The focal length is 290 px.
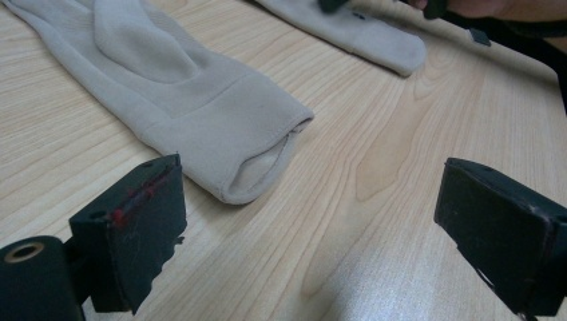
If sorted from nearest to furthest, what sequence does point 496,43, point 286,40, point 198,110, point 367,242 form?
point 367,242
point 198,110
point 286,40
point 496,43

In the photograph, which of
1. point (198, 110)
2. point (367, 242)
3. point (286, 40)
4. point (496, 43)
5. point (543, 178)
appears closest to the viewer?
point (367, 242)

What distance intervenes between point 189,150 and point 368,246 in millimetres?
94

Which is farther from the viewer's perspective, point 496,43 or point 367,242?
point 496,43

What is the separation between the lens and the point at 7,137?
133mm

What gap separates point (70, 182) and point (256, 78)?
0.11 meters

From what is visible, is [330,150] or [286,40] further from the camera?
[286,40]

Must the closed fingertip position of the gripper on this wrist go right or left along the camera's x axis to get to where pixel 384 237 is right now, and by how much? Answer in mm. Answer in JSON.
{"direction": "right", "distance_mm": 39}

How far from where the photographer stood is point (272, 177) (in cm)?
14.7

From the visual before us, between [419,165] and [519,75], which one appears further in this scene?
[519,75]

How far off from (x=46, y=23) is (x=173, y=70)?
9.9cm

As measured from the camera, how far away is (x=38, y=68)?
6.59 inches

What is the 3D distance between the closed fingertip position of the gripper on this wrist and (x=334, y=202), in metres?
0.04

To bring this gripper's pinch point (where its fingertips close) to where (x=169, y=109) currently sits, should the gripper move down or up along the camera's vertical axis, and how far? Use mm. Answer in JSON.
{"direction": "up", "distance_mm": 37}

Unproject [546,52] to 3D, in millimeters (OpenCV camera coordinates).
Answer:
(342, -141, 376)

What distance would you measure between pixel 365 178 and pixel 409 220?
0.03 metres

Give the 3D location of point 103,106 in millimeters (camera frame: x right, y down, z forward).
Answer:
(-99, -30, 158)

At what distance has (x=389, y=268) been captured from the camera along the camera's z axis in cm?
12.9

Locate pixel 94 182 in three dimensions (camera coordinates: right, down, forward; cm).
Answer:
(-8.3, 1.0, 12.7)

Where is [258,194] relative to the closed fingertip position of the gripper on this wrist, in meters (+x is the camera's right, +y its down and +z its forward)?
(-0.021, 0.009, 0.025)

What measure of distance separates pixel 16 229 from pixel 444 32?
1.420ft

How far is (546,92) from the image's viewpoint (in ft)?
0.99

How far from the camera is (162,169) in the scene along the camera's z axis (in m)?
0.08

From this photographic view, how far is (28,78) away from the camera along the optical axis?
16.1cm

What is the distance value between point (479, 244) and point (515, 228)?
0.01 meters

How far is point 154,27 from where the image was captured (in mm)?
209

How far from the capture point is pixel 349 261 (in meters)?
0.13
